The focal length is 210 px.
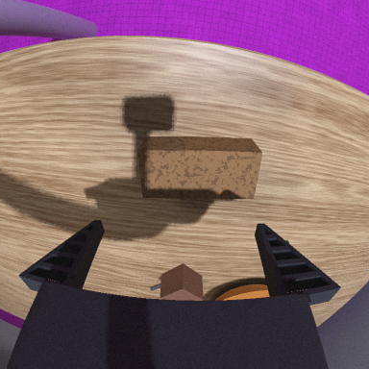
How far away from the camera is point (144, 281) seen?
0.342 metres

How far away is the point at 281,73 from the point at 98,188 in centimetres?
23.8

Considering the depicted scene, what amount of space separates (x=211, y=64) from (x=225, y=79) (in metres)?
0.018

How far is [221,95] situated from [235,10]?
2.335 feet

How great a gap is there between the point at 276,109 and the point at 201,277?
0.891 ft

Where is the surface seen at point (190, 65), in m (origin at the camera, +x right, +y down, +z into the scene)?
(0.005, -0.107, 0.172)

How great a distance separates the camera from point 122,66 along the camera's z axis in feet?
0.563

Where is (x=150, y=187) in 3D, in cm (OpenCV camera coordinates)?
(-3.2, 0.3, 19.5)

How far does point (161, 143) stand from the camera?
190mm

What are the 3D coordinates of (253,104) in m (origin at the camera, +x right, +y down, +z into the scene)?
(0.066, -0.078, 0.189)

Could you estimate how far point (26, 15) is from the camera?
10.49 inches

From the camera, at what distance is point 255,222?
266 mm

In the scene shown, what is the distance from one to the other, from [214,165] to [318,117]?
0.431 feet

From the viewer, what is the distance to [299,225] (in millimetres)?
270

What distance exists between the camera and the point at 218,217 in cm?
26.2

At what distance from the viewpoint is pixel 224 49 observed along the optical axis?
16.3 centimetres

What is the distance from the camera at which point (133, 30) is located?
64.0cm
